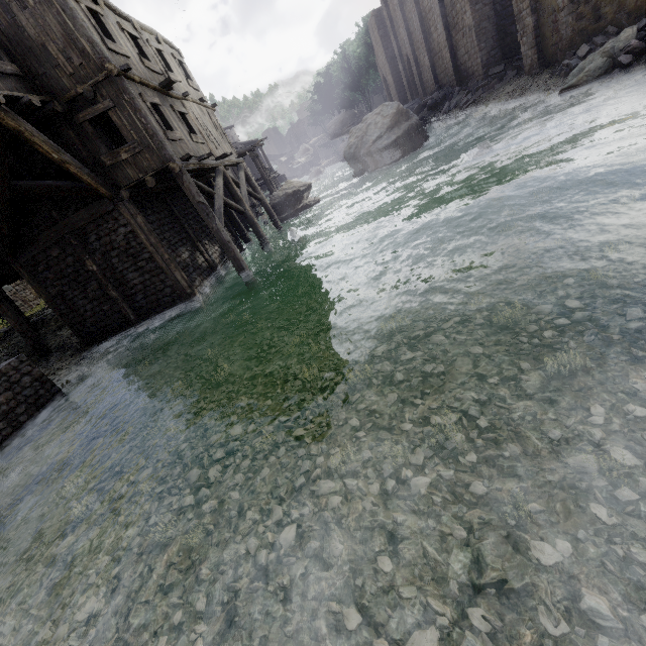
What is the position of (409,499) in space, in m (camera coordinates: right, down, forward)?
(0.86, 1.76, 3.23)

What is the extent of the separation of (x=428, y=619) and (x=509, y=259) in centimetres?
567

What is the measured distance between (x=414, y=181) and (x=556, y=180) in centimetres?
794

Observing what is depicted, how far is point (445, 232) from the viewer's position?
8.60 metres

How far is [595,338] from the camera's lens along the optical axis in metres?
3.85

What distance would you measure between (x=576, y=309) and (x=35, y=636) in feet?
24.7

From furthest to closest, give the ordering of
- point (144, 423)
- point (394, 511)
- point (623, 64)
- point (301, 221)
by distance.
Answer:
1. point (301, 221)
2. point (623, 64)
3. point (144, 423)
4. point (394, 511)

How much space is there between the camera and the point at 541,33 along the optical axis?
16.7 meters

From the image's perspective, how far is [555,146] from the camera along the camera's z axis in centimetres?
993

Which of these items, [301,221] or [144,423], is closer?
[144,423]

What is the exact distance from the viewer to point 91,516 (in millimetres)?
4891

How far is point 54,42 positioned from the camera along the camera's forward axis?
9219 millimetres

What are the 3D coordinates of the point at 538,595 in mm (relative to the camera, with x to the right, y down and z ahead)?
(1526, 1926, 2287)

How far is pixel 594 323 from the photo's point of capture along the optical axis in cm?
404

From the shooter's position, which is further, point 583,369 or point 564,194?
point 564,194

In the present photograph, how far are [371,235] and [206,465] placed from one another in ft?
29.4

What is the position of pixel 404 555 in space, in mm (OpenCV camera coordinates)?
(714, 2044, 2838)

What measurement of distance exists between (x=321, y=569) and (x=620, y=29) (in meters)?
20.8

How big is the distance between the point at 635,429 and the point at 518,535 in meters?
1.45

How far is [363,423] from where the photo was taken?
14.1ft

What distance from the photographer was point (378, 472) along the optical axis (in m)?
3.61

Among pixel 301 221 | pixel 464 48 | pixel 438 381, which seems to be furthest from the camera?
pixel 464 48

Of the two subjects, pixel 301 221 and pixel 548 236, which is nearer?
pixel 548 236
